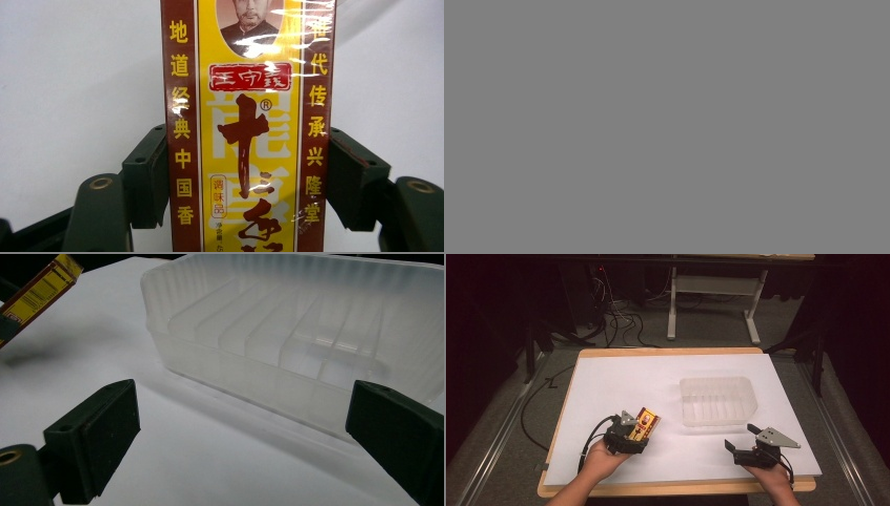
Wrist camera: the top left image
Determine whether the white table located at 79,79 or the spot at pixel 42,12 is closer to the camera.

white table located at 79,79

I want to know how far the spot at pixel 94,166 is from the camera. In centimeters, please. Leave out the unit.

15.2

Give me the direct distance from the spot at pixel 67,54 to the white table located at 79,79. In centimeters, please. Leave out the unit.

3.1

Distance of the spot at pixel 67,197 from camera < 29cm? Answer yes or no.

yes

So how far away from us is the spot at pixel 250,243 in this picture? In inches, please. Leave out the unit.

3.3

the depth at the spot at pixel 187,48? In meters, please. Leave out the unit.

0.076

